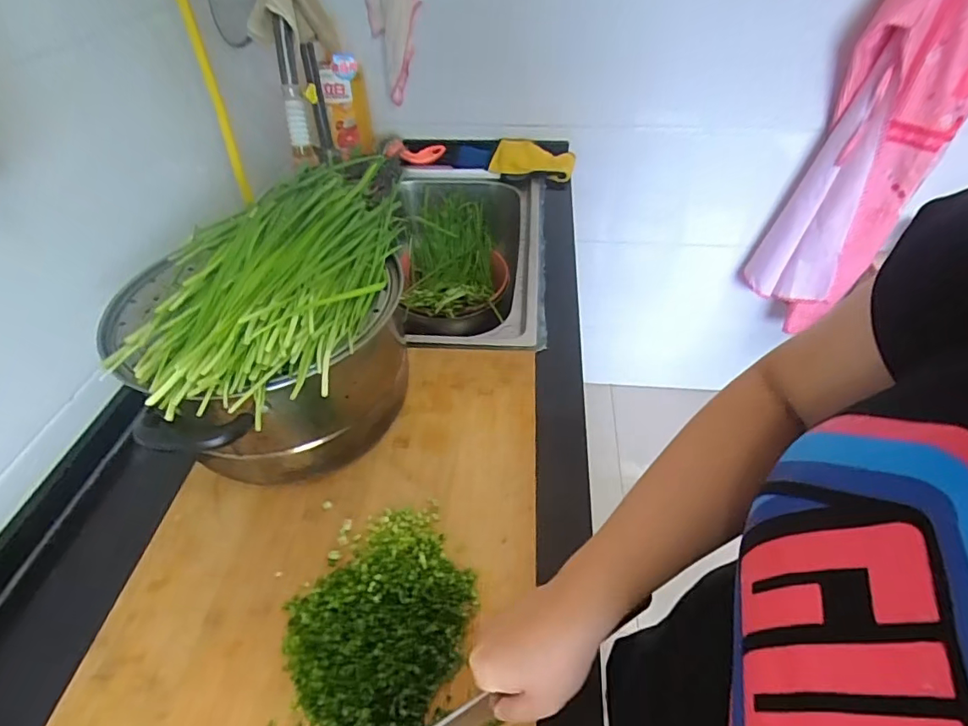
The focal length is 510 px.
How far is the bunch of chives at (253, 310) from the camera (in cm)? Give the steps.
Endpoints: (355, 159), (171, 419)
Physical size ≈ 32.8 cm
Size in pixels = √((355 - 171)² + (419 - 159)²) = 319 px
Depth = focal length · physical size / size in pixels = 510 · 32.8 / 319 = 52.4 cm
